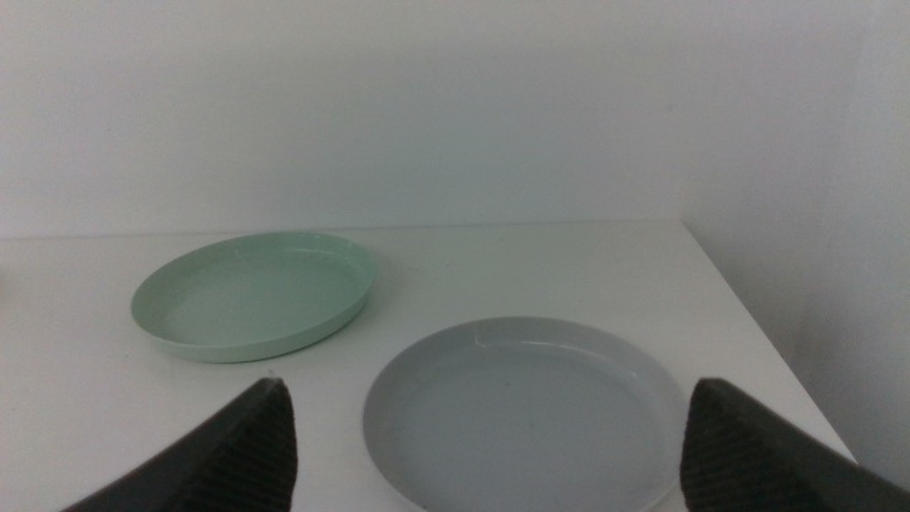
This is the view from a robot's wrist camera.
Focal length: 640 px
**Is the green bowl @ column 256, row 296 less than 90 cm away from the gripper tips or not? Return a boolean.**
true

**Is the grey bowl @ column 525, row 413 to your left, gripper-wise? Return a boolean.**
false

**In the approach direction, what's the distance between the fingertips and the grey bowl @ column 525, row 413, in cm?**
23 cm or so.

